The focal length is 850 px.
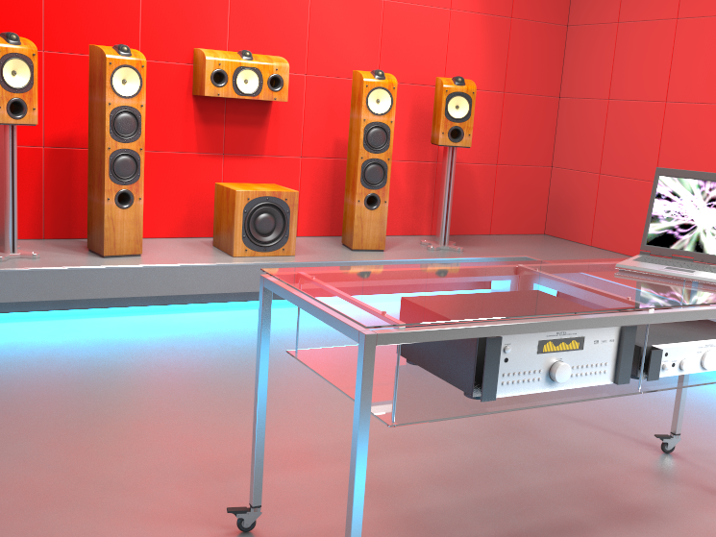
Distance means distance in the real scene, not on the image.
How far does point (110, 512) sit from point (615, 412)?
6.39 feet

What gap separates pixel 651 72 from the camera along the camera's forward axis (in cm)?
535

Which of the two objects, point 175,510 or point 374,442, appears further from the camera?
point 374,442

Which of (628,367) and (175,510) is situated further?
(175,510)

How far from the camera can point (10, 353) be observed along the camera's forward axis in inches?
138

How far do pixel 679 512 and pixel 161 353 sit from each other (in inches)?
84.6

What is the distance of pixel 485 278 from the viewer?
2.16 metres

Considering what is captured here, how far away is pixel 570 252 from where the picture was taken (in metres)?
5.55

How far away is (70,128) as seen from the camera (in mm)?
4634

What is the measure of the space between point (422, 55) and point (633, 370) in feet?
12.6

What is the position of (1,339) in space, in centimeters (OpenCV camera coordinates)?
(-153, 30, 368)

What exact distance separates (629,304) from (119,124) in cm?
297

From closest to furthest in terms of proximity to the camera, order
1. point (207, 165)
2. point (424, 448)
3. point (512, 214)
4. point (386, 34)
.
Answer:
point (424, 448) → point (207, 165) → point (386, 34) → point (512, 214)

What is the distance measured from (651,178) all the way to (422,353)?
385 cm

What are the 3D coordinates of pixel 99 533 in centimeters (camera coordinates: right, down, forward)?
(-65, 66, 214)

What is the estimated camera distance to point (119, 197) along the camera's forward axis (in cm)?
452

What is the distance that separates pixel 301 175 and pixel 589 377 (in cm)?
356

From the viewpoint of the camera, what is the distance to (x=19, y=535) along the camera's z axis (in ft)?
6.92

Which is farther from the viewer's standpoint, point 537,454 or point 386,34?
point 386,34

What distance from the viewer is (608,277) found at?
90.2 inches

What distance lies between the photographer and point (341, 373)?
6.54 feet

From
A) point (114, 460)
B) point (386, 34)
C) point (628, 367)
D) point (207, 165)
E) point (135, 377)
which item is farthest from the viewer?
point (386, 34)

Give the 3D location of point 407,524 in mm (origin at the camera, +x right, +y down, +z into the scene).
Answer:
(135, 689, 2293)
